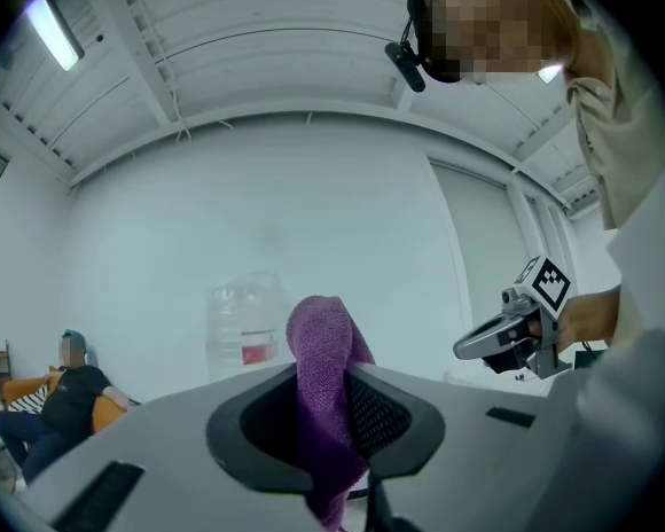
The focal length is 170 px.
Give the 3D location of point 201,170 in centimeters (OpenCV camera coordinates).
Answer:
(-94.2, -72.0, 98.2)

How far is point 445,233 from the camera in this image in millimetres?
1077

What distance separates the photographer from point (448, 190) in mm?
1390

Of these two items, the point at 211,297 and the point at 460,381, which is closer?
the point at 211,297

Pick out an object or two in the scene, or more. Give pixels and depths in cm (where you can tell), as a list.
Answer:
- purple cloth (322, 360): 8.8 cm
- person (72, 388)

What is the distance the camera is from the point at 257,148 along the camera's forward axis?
107.9cm

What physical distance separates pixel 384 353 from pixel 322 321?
867mm

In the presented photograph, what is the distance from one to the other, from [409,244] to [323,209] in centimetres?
55.3

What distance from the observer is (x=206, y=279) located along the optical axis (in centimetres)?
79.4

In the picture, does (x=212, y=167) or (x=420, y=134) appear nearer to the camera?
(x=212, y=167)

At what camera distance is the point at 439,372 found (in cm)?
81.6

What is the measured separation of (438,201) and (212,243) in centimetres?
153.2

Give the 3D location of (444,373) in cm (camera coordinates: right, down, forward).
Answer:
(66.6, 61.5, 81.8)

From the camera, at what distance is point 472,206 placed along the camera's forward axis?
1.405 metres

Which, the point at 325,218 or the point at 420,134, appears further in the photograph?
the point at 420,134

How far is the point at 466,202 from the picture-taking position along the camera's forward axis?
1.400 m

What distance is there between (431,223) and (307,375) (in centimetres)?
125.7

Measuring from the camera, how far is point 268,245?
889 mm
